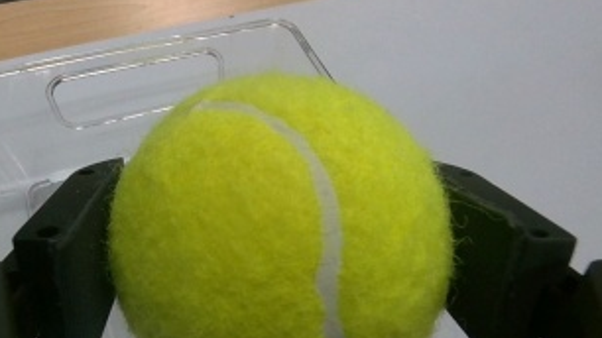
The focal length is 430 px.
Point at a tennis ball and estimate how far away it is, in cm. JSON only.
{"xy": [280, 248], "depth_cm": 7.0}
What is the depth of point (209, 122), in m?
0.077
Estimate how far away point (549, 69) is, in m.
0.314
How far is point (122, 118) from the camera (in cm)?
27.1
